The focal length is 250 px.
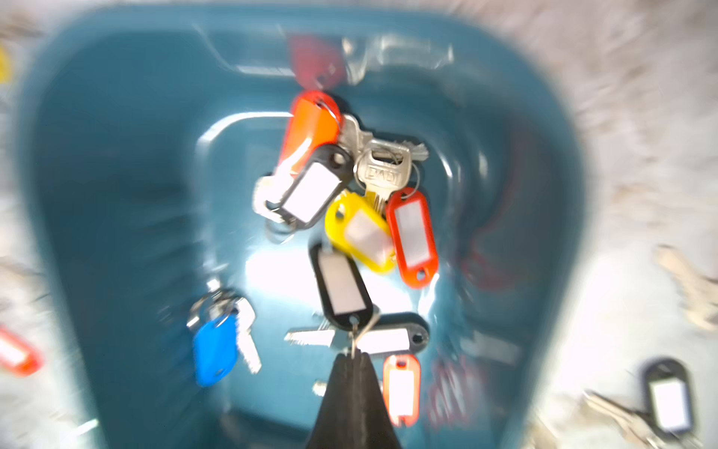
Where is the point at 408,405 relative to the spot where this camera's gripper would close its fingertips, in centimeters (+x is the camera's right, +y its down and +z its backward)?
(3.3, 5.3, -5.9)

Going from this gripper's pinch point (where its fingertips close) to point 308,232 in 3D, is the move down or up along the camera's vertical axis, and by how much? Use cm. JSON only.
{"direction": "up", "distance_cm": 4.6}

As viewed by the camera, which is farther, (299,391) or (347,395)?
(299,391)

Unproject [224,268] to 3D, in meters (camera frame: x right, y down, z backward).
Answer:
(-0.077, 0.025, -0.150)

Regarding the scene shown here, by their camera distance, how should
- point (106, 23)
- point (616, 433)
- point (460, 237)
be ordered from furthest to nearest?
point (616, 433) → point (460, 237) → point (106, 23)

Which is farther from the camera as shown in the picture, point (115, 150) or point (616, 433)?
point (616, 433)

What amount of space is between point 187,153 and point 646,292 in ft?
0.80

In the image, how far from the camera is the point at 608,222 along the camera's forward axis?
0.12 m

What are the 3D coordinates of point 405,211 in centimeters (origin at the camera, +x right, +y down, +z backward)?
(2.5, -0.6, -12.2)

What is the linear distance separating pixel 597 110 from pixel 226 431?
0.904ft

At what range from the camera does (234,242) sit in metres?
0.14

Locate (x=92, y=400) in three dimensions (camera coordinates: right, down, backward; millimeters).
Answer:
(-109, 68, -105)

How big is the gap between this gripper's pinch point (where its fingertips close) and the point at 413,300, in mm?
57

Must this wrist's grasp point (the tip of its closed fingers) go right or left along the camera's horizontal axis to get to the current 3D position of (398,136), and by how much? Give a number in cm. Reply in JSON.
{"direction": "right", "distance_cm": 2.0}

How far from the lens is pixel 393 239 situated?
125 millimetres

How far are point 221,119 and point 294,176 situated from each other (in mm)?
45

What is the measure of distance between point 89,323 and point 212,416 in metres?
0.11

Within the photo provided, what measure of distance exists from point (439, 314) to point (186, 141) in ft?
0.52

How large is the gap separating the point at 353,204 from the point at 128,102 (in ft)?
0.30

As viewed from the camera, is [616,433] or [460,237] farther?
[616,433]

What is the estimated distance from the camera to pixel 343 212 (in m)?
0.12

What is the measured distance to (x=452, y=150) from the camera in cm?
11.8

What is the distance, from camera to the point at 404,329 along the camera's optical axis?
0.14 meters

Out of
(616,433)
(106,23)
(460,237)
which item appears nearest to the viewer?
(106,23)

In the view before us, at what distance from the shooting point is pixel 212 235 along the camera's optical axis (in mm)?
144

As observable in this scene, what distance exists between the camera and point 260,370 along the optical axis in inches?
6.63

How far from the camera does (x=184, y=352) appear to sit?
148 millimetres
